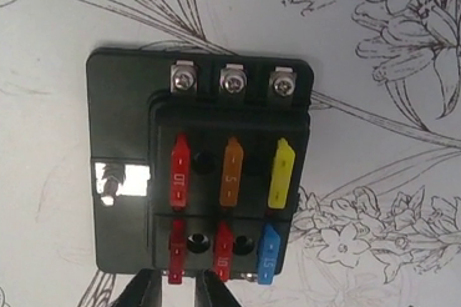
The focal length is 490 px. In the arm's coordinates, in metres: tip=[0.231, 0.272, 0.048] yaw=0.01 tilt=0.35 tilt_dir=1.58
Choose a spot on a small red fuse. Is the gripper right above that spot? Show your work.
Small red fuse: at (178, 226)
Going straight down, the gripper lands at: (167, 255)
Offset right in the picture ≈ 0.003 m
Offset up in the picture ≈ 0.009 m
Picture right, in the arm's axes = (cos(yaw), sin(yaw)) = (cos(0.01), sin(0.01)) = (1.000, 0.010)
Picture up, in the arm's axes = (-sin(yaw), cos(yaw)) = (-0.010, 1.000)
Move = offset right × picture right + offset up × picture up = 0.003 × (1.000, 0.010) + 0.009 × (-0.010, 1.000) = (0.003, 0.009) m
New position = tip + move = (0.231, 0.272) + (0.003, 0.009) = (0.234, 0.281) m
Distance to move = √(0.003² + 0.009²) = 0.009 m
Lined up (within 0.02 m)? 0.009 < 0.02, so yes
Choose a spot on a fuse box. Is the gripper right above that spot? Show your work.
Fuse box: at (198, 135)
Going straight down, the gripper lands at: (167, 255)
Offset right in the picture ≈ 0.009 m
Offset up in the picture ≈ 0.040 m
Picture right, in the arm's axes = (cos(yaw), sin(yaw)) = (cos(0.01), sin(0.01)) = (1.000, 0.010)
Picture up, in the arm's axes = (-sin(yaw), cos(yaw)) = (-0.010, 1.000)
Move = offset right × picture right + offset up × picture up = 0.009 × (1.000, 0.010) + 0.040 × (-0.010, 1.000) = (0.009, 0.040) m
New position = tip + move = (0.231, 0.272) + (0.009, 0.040) = (0.240, 0.312) m
Distance to move = √(0.009² + 0.040²) = 0.041 m
Lined up (within 0.02 m)? 0.041 ≥ 0.02, so no
